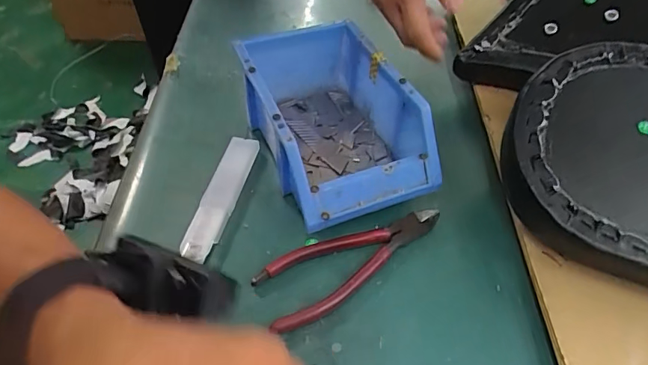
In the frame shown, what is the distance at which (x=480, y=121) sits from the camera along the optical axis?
447mm

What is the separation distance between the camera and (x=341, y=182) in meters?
0.336

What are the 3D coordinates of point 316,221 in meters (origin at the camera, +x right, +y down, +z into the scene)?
(-0.005, 0.028, 0.329)

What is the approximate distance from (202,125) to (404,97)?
0.650 feet

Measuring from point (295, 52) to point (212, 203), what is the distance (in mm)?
161

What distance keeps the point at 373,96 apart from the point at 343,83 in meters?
0.061

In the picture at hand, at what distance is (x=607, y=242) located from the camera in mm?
287

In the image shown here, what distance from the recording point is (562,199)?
29.9 cm

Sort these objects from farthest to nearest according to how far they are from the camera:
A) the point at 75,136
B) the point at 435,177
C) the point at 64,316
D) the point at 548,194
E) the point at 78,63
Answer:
the point at 78,63 → the point at 75,136 → the point at 435,177 → the point at 548,194 → the point at 64,316

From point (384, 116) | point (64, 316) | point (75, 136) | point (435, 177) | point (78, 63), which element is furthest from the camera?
point (78, 63)

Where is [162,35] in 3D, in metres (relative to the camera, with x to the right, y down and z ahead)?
(-0.319, -0.290, 0.882)

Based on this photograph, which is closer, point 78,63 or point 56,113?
point 56,113

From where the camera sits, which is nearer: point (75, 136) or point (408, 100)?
point (408, 100)

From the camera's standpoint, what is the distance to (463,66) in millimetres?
458

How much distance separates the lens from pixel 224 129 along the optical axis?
1.396 ft

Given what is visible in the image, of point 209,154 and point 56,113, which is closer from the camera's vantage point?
point 209,154

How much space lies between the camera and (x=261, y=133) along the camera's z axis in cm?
42.9

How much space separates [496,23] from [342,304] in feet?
1.035

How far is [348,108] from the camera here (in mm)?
450

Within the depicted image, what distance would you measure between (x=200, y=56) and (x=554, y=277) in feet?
1.352

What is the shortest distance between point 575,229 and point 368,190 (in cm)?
14.1

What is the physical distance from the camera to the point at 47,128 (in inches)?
54.94

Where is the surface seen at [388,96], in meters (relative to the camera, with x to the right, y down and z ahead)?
(0.056, -0.075, 0.389)
